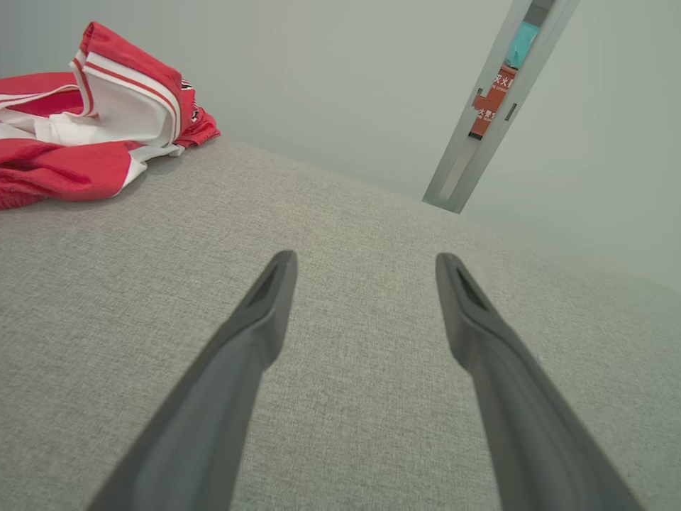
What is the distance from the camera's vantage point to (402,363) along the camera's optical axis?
0.783 ft

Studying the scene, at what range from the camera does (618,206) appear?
2.412 ft

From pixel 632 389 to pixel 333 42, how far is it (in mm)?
668

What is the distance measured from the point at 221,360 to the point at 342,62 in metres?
0.693

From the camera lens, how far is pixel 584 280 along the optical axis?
415 millimetres

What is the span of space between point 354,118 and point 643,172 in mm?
626

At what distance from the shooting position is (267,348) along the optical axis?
8.1cm

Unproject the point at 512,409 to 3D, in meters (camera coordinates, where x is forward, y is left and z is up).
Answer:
(0.062, -0.031, -0.028)

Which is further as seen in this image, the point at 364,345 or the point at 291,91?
the point at 291,91

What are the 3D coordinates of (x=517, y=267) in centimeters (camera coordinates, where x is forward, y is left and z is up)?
(38.4, -20.2, -1.4)

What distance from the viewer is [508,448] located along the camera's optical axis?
0.060m

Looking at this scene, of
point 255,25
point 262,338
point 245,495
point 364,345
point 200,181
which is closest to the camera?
point 262,338

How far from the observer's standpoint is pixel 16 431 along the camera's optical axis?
0.162m

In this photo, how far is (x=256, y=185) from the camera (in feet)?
1.210

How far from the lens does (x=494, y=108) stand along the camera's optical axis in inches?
26.01

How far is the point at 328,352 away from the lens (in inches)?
9.09

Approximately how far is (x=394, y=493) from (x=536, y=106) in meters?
0.716

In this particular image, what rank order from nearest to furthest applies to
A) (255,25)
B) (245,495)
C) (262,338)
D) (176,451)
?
(176,451)
(262,338)
(245,495)
(255,25)

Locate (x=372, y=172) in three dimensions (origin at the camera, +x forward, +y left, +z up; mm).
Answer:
(762, -72, 188)

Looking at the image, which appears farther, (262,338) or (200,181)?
(200,181)

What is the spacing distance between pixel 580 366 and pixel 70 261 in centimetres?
39.6

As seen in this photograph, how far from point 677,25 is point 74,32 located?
44.26 inches

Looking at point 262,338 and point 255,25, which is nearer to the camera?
point 262,338
